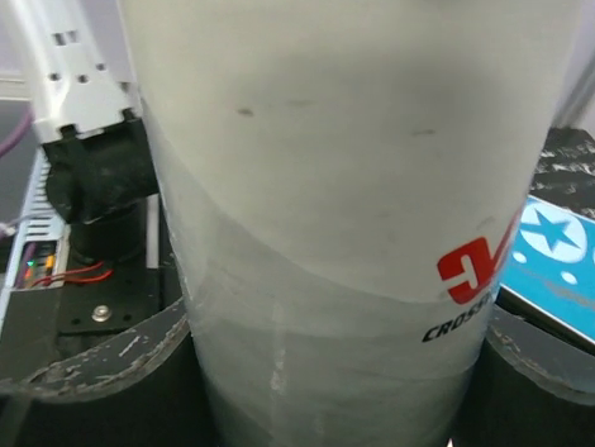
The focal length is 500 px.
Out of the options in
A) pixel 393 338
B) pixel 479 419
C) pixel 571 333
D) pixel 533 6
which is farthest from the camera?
pixel 571 333

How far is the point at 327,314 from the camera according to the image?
64 millimetres

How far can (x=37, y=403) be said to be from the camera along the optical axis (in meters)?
0.055

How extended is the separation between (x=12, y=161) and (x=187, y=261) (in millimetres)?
592

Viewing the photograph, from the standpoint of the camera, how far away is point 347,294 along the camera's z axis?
61mm

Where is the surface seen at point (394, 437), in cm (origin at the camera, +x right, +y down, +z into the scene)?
(1.6, 3.6, 8.3)

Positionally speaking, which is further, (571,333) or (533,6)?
(571,333)

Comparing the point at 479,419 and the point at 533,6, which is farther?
the point at 479,419

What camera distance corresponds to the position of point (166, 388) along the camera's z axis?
92 mm

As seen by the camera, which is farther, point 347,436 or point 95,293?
point 95,293

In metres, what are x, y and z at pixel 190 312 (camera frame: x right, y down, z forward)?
(-0.017, 0.014, 0.082)

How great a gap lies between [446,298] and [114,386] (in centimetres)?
4.8

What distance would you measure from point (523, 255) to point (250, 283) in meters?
0.588

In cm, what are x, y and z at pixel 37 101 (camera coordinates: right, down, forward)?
(-19.0, -8.9, 37.9)

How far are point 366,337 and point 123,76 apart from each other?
73.3 cm

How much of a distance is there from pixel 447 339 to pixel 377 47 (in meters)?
0.044

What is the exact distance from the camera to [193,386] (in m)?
0.105

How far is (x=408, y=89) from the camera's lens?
0.150ft

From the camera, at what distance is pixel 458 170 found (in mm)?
52

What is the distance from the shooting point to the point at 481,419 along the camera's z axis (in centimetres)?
10.1

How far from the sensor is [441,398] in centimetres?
8.1

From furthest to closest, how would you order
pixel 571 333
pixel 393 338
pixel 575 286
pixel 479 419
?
1. pixel 575 286
2. pixel 571 333
3. pixel 479 419
4. pixel 393 338

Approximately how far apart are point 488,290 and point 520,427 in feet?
0.090
